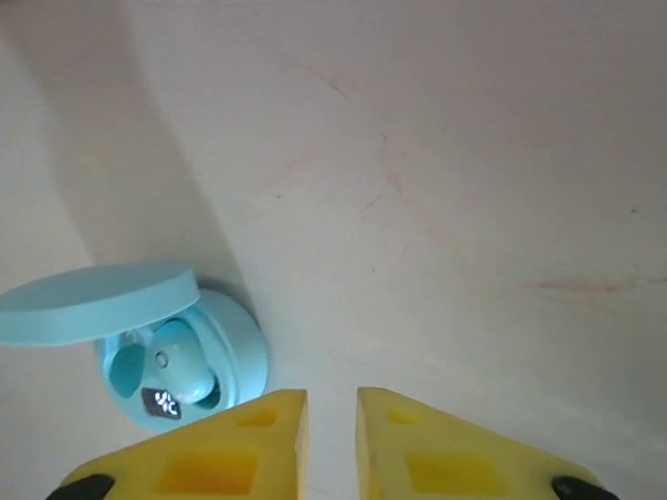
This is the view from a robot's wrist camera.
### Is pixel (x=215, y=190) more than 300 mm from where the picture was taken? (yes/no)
No

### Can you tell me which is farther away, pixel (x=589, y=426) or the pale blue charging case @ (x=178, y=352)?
The pale blue charging case @ (x=178, y=352)

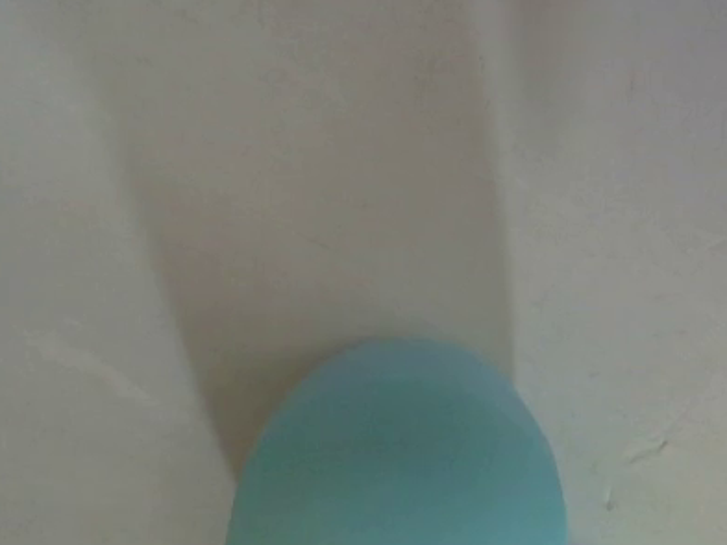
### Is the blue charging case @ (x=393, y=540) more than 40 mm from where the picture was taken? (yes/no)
Yes

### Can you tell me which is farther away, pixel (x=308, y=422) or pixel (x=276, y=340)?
Pixel (x=276, y=340)

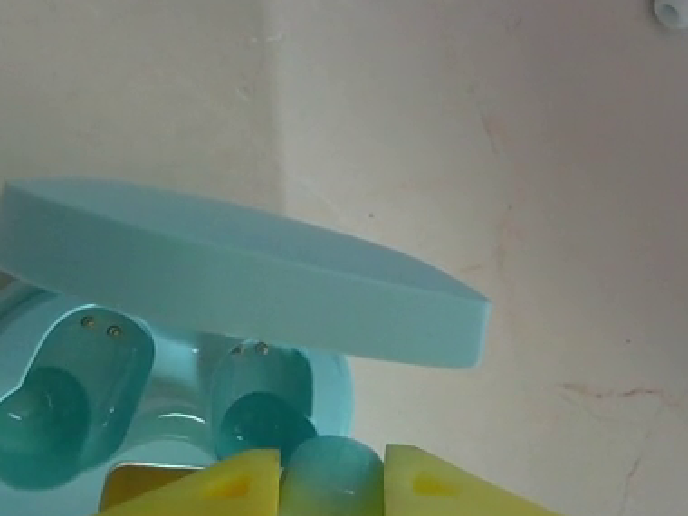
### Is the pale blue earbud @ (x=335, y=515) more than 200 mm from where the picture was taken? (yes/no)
No

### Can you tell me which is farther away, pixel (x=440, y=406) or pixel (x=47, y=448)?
Pixel (x=440, y=406)

